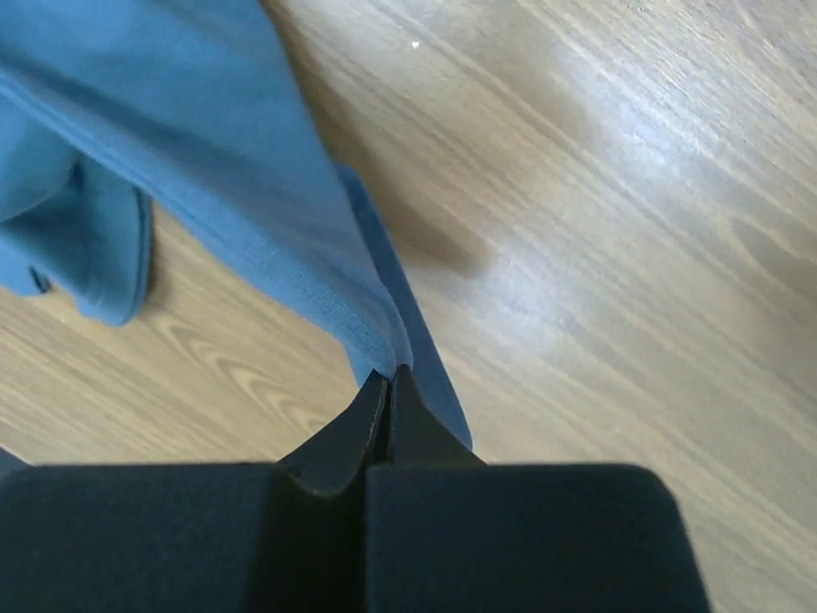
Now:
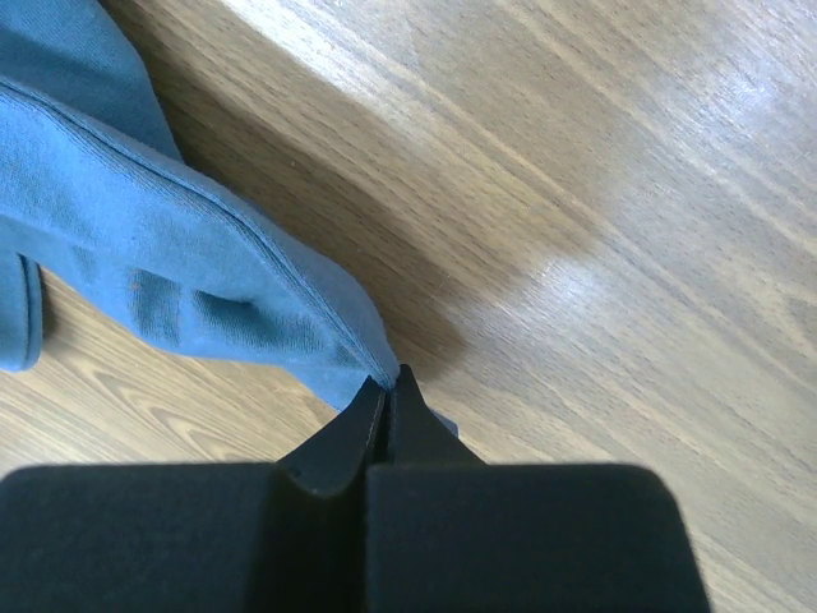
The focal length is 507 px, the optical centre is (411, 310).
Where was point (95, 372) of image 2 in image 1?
[171, 327]
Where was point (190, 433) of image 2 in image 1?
[250, 382]
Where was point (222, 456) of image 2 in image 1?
[277, 404]
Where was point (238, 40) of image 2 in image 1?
[350, 39]
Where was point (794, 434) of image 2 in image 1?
[747, 333]
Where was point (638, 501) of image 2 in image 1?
on the gripper
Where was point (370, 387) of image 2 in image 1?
on the gripper
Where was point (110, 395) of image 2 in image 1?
[180, 349]
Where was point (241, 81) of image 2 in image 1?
[348, 68]
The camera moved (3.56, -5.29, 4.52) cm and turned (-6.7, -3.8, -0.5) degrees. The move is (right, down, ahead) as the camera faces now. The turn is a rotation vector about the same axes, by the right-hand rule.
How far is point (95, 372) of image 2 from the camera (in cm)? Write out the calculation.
Same point in image 1: (171, 327)
Lens distortion: small
With the camera's turn undone = (171, 327) rotated by (6.7, 3.8, 0.5) degrees = (210, 266)
Disparity in x = 210 - 95 = 115 px
Pixels from centre = 210 - 411 = -201 px
Depth = (focal length * move right - pixels from centre * move ahead) / disparity = (507 * 3.56 - (-201) * 4.52) / 115 = (1804.92 - (-908.52)) / 115 = 2713.44 / 115 = 23.6 cm
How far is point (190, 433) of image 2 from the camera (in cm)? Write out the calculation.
Same point in image 1: (250, 382)
Lens distortion: small
With the camera's turn undone = (250, 382) rotated by (6.7, 3.8, 0.5) degrees = (287, 320)
Disparity in y = 320 - 433 = -113 px
Pixels from centre = 320 - 310 = 10 px
Depth = (focal length * move down - pixels from centre * move ahead) / disparity = (507 * (-5.29) - 10 * 4.52) / (-113) = (-2682.03 - 45.2) / (-113) = -2727.23 / (-113) = 24.1 cm
